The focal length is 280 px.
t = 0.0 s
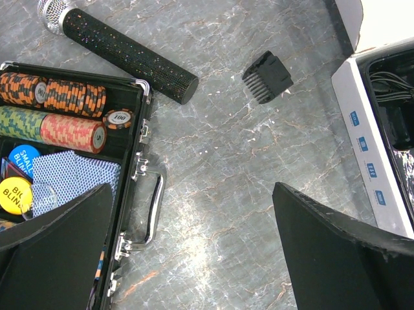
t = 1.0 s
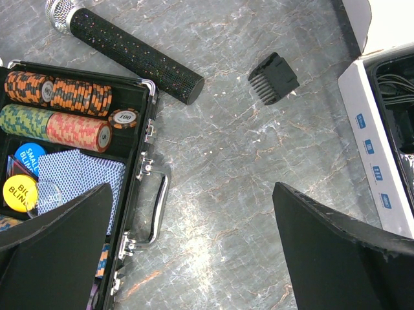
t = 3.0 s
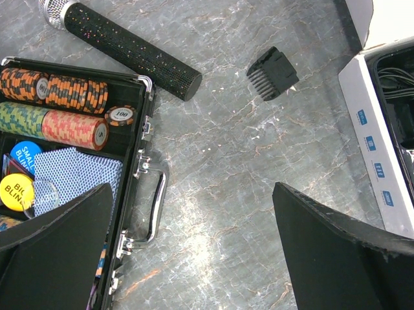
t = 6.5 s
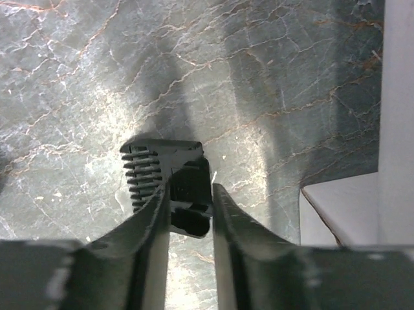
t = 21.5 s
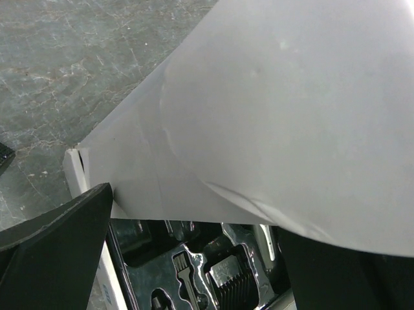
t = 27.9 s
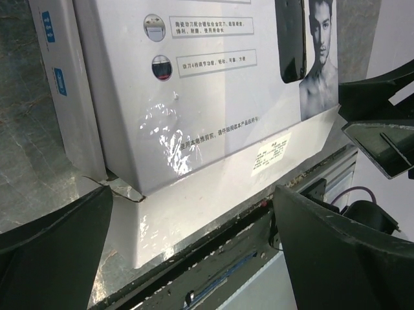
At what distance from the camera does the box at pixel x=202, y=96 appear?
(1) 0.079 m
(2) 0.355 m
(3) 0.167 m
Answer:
3
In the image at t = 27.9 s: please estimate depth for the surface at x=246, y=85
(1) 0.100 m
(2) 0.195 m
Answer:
2
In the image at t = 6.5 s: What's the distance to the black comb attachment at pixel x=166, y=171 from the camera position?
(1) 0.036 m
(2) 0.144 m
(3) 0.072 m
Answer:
2
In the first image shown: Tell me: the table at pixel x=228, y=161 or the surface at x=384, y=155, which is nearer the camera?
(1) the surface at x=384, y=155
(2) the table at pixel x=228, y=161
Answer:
1
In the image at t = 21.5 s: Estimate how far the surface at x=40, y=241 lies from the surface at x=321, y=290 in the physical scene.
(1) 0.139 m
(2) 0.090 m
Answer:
2
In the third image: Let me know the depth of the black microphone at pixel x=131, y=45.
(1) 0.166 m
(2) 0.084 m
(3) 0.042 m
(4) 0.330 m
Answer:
4
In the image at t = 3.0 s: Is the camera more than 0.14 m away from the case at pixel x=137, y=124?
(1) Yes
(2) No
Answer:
1
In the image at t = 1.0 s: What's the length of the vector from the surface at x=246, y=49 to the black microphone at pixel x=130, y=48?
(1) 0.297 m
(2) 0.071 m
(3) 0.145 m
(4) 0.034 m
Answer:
3
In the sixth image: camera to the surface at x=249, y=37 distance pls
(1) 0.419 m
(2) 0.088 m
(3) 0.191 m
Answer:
3
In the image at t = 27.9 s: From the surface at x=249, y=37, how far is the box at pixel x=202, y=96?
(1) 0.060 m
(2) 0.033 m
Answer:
1
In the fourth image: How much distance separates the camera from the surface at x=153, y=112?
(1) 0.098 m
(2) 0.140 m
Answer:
2
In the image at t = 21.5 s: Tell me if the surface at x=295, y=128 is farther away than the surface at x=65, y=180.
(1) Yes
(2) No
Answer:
2
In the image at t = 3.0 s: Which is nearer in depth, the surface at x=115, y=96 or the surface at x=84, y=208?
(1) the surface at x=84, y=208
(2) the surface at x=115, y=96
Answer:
1
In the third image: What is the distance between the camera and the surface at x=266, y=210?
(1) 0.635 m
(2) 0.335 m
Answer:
2
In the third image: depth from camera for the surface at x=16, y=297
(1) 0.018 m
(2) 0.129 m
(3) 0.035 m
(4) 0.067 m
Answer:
4
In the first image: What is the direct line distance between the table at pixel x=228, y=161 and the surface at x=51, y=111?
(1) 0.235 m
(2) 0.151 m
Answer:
1
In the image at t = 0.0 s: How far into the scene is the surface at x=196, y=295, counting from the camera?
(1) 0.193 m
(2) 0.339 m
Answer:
2
